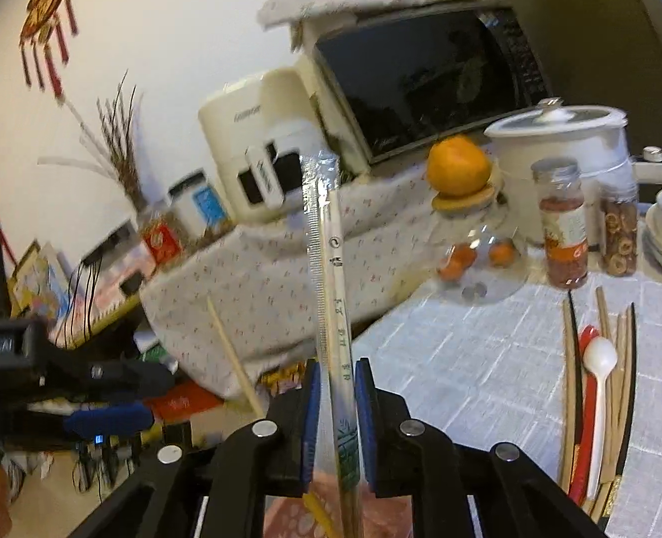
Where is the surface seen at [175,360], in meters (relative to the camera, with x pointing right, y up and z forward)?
(-0.369, -0.210, 0.640)

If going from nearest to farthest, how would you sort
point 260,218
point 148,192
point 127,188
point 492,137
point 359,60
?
1. point 492,137
2. point 359,60
3. point 260,218
4. point 127,188
5. point 148,192

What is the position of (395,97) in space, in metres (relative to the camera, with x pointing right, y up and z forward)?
(0.107, 0.296, 0.463)

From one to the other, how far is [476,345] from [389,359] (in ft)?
0.33

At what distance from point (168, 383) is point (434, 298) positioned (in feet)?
1.17

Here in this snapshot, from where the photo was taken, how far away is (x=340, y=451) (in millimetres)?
97

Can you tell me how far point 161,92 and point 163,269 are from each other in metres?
0.53

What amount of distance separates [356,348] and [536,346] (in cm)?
21.9

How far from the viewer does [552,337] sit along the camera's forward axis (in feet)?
0.81

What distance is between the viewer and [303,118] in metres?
0.55

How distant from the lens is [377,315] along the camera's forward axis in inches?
24.18

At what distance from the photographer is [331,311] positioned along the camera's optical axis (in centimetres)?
11.1

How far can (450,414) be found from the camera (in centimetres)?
23.8

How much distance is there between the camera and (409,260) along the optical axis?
0.60m

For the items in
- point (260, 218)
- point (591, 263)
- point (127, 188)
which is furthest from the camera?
point (127, 188)

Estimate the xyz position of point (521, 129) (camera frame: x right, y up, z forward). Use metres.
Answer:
(0.237, 0.182, 0.307)

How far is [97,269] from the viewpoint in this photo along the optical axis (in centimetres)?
79.8

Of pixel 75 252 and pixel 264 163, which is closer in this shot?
pixel 264 163

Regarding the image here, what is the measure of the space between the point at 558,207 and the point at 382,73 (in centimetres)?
35.9

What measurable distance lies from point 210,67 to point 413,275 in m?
0.77

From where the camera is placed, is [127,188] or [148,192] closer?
[127,188]

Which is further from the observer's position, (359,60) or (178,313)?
(178,313)

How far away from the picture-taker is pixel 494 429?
0.20 metres
